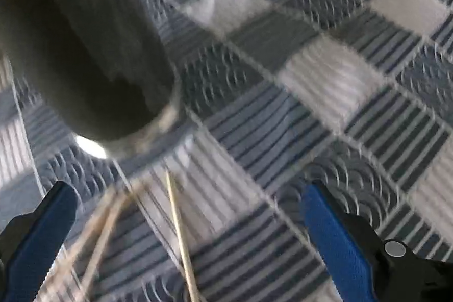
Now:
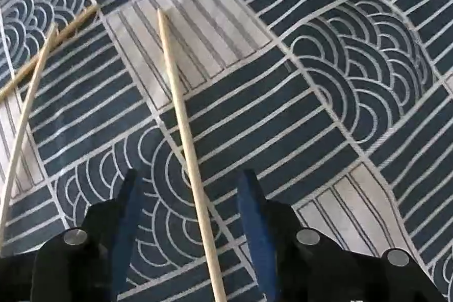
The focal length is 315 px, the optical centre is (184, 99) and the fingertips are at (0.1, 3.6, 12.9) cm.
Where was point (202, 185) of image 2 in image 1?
out of view
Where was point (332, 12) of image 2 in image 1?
[309, 165]
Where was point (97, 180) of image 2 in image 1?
out of view
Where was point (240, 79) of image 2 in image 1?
[236, 229]
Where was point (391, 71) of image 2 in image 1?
[357, 204]
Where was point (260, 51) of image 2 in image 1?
[251, 205]
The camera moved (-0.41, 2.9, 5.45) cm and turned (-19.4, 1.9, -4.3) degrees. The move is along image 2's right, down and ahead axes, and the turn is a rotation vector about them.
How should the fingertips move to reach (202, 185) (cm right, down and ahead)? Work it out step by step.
In image 1: out of view, so can't triangulate
Estimated depth ~ 14.5 cm
Right of the camera ~ 0.9 cm
Down from the camera ~ 4.1 cm
Offset = (right, down, depth) - fingertips = (0.9, 4.1, 14.5) - (0.1, 3.6, 12.9) = (0.8, 0.5, 1.6) cm
Between the fingers? maybe
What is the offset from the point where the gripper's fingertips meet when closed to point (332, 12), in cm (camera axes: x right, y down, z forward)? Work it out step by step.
In image 1: (309, 165)
Lens distortion: too large to triangulate
Estimated depth ~ 15.9 cm
Right of the camera ~ 8.4 cm
Down from the camera ~ -4.9 cm
Offset = (right, down, depth) - fingertips = (8.4, -4.9, 15.9) - (0.1, 3.6, 12.9) = (8.3, -8.5, 3.0) cm
Between the fingers? no
